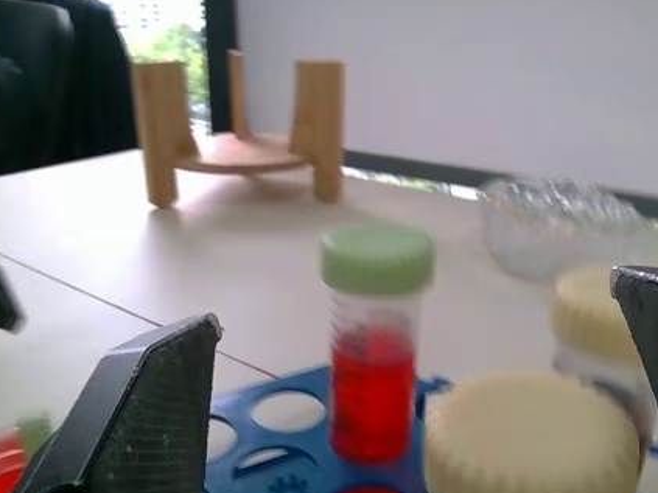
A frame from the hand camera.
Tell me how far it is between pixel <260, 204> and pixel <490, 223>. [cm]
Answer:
25
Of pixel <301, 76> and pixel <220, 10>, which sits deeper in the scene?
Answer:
pixel <220, 10>
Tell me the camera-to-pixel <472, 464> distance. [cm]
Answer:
11
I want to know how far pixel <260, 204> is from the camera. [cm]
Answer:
64
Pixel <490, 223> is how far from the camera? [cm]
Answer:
50
